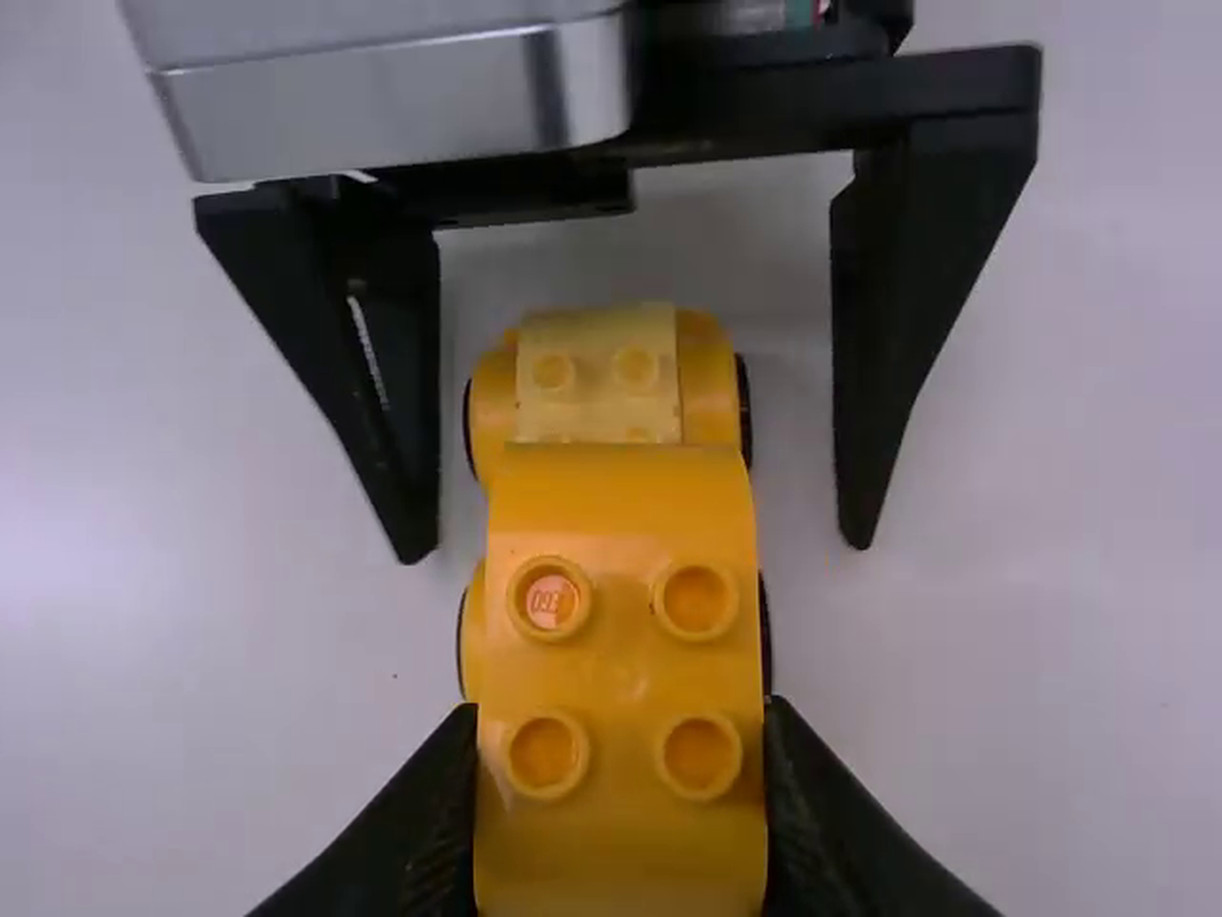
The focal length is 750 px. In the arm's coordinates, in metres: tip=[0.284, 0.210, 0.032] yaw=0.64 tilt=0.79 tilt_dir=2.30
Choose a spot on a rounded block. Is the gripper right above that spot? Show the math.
Rounded block: at (621, 648)
Spot straight below the gripper: (618, 742)
Error right in the picture ≈ 0.002 m
Error up in the picture ≈ 0.010 m
Picture right, in the arm's axes = (cos(yaw), sin(yaw)) = (cos(0.64), sin(0.64)) = (0.802, 0.597)
Picture up, in the arm's axes = (-sin(yaw), cos(yaw)) = (-0.597, 0.802)
Move = error right * picture right + error up * picture up = 0.002 * (0.802, 0.597) + 0.010 * (-0.597, 0.802) = (-0.004, 0.009) m
Target = tip + move = (0.284, 0.210) + (-0.004, 0.009) = (0.280, 0.219) m
Distance to move = sqrt((-0.004)^2 + 0.009^2) = 0.010 m
Lined up (within 0.02 m)? 0.010 < 0.02, so yes
